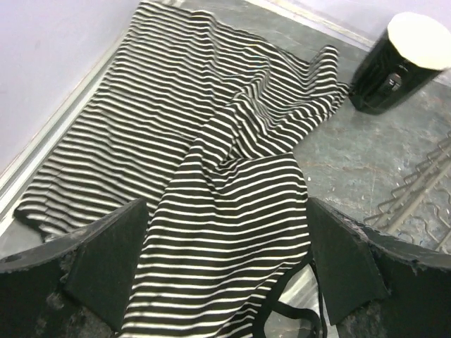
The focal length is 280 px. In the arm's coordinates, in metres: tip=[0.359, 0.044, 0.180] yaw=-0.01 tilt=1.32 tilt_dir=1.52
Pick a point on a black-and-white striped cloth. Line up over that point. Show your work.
Black-and-white striped cloth: pixel (194, 120)
Where the gripper would land: (207, 247)
Offset right in the image ≈ -0.019 m
Offset up in the image ≈ 0.157 m
Image right, in the arm's axes = (cos(yaw), sin(yaw)) = (cos(-0.01), sin(-0.01)) = (1.000, -0.010)
Image up, in the arm's axes = (-sin(yaw), cos(yaw)) = (0.010, 1.000)
Move = offset right * image right + offset up * image up = -0.019 * (1.000, -0.010) + 0.157 * (0.010, 1.000) = (-0.017, 0.157) m
Goal = tip + move = (0.359, 0.044) + (-0.017, 0.157) = (0.342, 0.201) m
Length of the move = sqrt((-0.017)^2 + 0.157^2) = 0.158 m
Lined up before moving (within 0.02 m)? 0.158 >= 0.02, so no
